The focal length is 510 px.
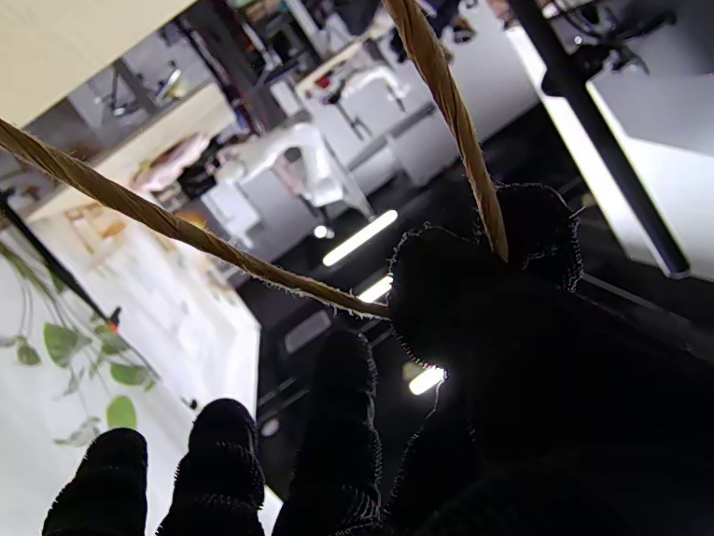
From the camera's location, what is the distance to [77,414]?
0.77m

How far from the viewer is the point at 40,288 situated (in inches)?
36.36

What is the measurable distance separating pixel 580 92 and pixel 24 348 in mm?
963

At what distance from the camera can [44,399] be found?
28.60 inches

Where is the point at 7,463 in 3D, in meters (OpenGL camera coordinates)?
(-0.421, -0.236, -0.592)

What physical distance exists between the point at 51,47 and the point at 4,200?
1.953ft

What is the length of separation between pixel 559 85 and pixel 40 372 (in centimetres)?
93.4

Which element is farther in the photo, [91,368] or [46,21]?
[91,368]

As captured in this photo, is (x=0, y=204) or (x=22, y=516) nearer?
(x=22, y=516)

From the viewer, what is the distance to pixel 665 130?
2.838 feet

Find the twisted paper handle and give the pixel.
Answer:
(429, 61)

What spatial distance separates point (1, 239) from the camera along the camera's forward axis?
36.10 inches

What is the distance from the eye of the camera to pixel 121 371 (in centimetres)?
97.0

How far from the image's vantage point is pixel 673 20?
0.65 meters

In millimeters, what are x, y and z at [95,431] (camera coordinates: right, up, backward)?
(-408, -255, -777)

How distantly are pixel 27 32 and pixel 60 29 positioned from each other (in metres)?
0.05

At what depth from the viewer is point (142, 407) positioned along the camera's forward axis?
946 millimetres
